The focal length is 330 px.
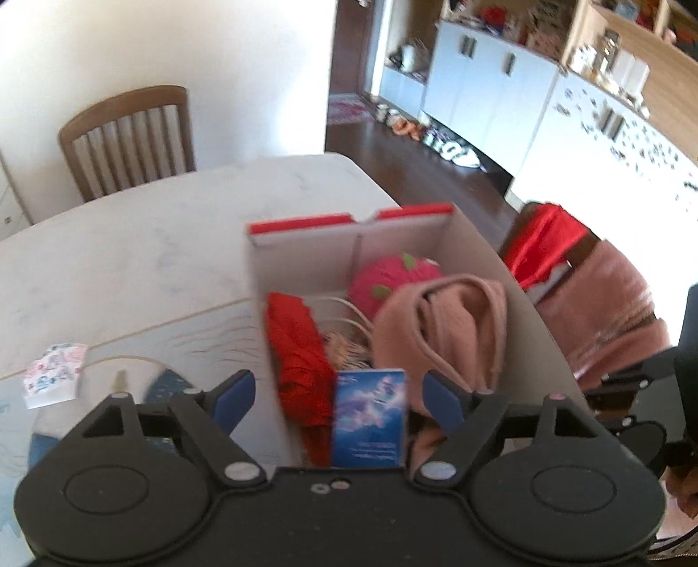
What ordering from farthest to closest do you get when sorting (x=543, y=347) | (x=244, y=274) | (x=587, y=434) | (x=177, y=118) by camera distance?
(x=177, y=118), (x=244, y=274), (x=543, y=347), (x=587, y=434)

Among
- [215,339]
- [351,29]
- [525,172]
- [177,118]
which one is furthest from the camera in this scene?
[351,29]

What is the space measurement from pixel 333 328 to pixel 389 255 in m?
0.089

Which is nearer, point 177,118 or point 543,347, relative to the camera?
point 543,347

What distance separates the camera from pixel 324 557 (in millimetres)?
37

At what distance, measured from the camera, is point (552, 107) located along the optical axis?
1.267 meters

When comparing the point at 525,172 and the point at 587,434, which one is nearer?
the point at 587,434

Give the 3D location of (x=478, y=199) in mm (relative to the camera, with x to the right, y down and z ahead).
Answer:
(760, -496, 1783)

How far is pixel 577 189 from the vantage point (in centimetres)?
132.1

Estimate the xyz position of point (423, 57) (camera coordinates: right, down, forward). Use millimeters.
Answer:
(572, -1738, 2050)

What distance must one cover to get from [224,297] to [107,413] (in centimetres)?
26.2

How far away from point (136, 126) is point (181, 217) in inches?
27.18

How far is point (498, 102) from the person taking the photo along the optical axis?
61.86 inches

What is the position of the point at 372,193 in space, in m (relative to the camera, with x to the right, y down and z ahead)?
(0.034, -0.133, 0.471)

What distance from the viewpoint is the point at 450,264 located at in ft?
1.056

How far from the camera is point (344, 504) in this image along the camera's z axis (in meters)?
0.049

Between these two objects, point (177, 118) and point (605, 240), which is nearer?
point (605, 240)

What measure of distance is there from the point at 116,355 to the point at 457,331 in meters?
0.313

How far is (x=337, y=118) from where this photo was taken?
228.0 centimetres

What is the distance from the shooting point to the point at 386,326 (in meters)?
0.241

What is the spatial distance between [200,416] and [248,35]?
1.118 m

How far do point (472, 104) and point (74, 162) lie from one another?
2.062 metres

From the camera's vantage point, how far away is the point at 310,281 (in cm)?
31.9
